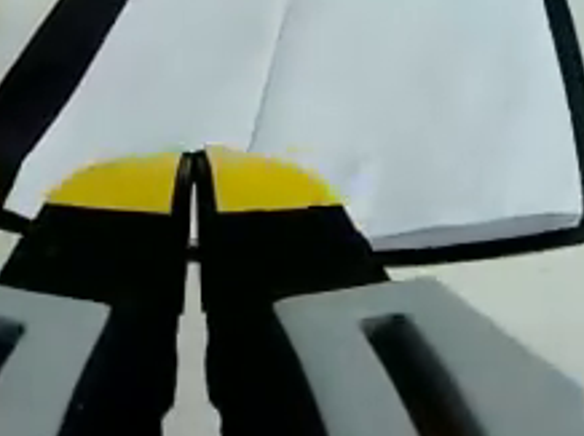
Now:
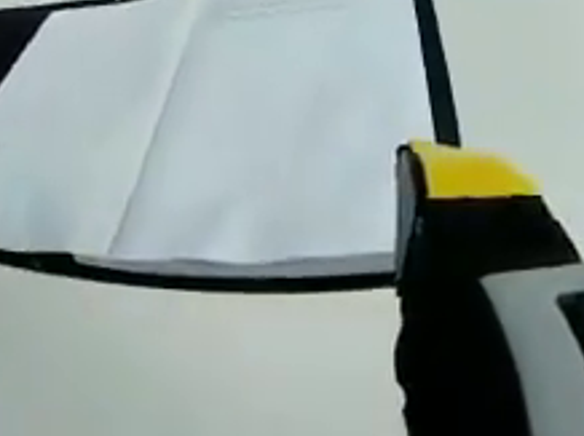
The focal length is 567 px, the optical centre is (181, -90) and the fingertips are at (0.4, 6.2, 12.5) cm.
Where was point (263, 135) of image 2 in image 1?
[382, 88]
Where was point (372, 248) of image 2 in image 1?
[514, 211]
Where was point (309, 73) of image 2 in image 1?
[424, 17]
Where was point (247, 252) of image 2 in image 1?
[374, 222]
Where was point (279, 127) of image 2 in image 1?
[399, 78]
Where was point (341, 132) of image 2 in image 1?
[466, 78]
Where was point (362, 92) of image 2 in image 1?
[483, 32]
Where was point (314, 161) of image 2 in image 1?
[440, 113]
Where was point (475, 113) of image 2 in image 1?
out of view
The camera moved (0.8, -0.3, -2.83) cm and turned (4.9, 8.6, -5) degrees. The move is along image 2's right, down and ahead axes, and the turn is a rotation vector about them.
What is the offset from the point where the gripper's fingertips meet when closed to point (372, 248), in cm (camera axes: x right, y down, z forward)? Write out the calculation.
In image 1: (514, 211)
Lens distortion: too large to triangulate
Estimated depth: about 23.5 cm
Right of the camera: about 9.5 cm
Down from the camera: about 16.9 cm
Offset = (right, down, depth) - fingertips = (9.5, 16.9, 23.5) - (0.4, 6.2, 12.5) = (9.1, 10.7, 11.0) cm
Between the fingers? no
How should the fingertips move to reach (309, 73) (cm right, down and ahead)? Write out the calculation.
In image 1: (424, 17)
Lens distortion: too large to triangulate
Estimated depth: about 37.5 cm
Right of the camera: about 8.9 cm
Down from the camera: about 11.4 cm
Offset = (right, down, depth) - fingertips = (8.9, 11.4, 37.5) - (0.4, 6.2, 12.5) = (8.5, 5.2, 25.0) cm
Between the fingers? no
